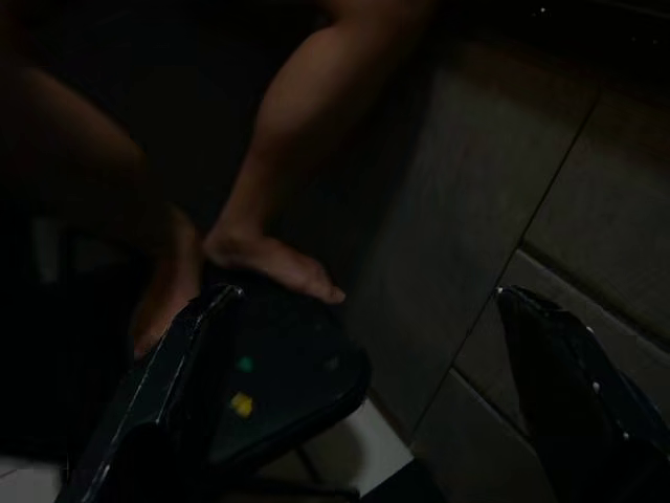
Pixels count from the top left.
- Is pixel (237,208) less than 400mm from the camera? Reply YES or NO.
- NO
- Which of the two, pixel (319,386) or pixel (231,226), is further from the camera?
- Pixel (231,226)
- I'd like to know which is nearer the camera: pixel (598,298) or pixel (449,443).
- Pixel (598,298)
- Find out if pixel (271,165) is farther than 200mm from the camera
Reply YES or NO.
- YES
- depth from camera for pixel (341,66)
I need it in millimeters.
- 452mm
